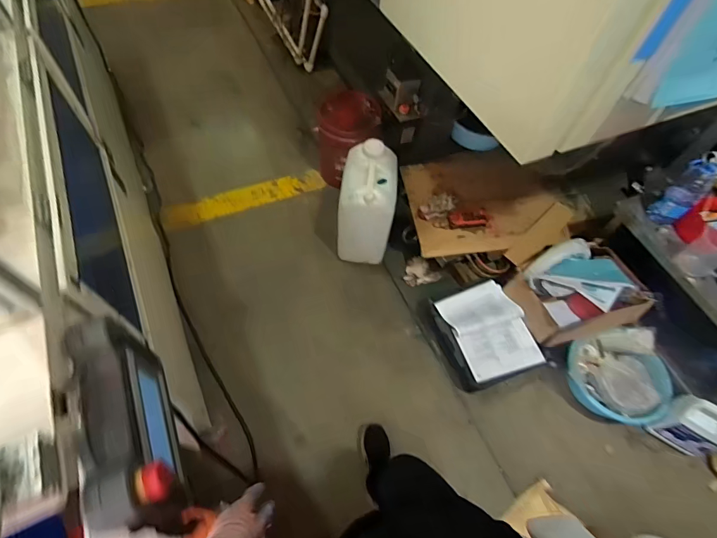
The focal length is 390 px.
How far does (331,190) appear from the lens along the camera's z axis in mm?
1903

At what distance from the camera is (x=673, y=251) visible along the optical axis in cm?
134.9

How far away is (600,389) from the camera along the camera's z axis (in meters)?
1.389

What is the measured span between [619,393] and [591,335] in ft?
0.755

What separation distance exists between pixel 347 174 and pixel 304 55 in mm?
1355

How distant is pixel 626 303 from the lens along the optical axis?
1.459 m

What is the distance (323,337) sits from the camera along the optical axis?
1759mm

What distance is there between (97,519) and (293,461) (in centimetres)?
99.3

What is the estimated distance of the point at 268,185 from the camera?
1961 millimetres

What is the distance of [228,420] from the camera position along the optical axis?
4.378 feet

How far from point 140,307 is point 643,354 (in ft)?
5.636

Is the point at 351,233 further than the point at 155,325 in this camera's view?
Yes

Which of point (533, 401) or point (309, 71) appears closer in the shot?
point (533, 401)

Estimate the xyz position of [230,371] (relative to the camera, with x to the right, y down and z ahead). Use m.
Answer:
(-0.581, 0.461, 1.733)

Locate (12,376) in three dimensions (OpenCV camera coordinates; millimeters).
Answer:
(-438, 137, 483)

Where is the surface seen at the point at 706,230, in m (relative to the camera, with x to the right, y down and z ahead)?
(1.149, -0.126, 1.290)

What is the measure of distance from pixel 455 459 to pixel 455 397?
0.228 metres

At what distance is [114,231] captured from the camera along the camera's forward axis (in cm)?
95.4

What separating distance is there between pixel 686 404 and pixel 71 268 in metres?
1.775

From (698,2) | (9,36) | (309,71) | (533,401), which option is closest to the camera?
(698,2)

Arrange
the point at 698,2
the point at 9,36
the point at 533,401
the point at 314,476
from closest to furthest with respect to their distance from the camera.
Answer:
the point at 698,2 → the point at 9,36 → the point at 314,476 → the point at 533,401

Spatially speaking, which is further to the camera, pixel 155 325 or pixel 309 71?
pixel 309 71

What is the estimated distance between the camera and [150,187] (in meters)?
1.919
